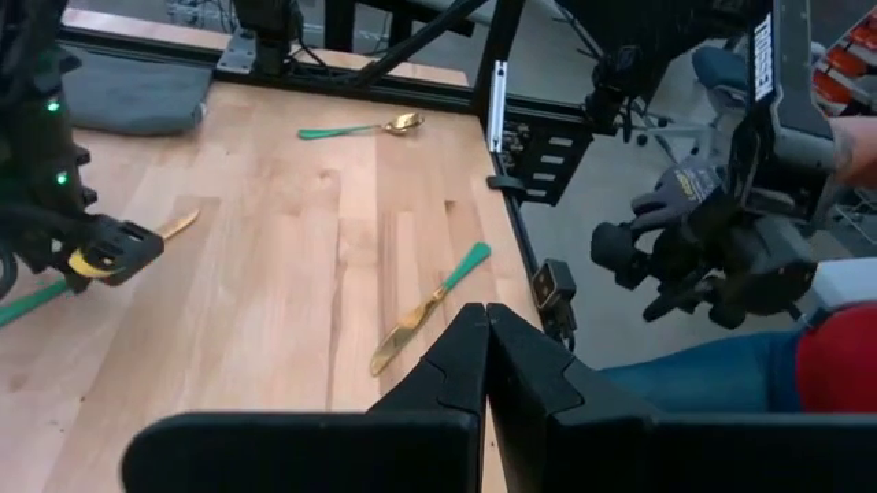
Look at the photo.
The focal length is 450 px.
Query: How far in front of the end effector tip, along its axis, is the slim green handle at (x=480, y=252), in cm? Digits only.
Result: 42.6
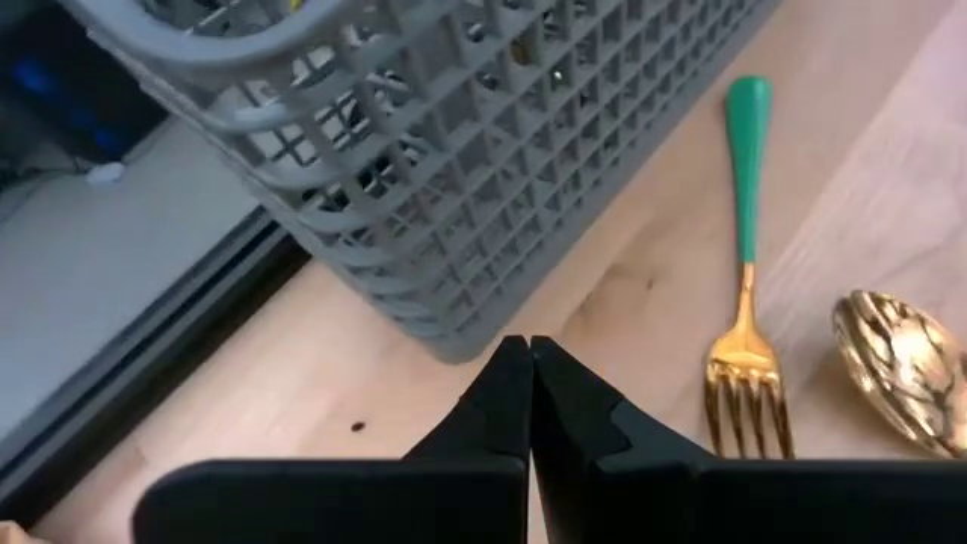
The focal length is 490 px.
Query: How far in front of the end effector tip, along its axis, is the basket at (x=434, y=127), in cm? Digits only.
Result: 2.1
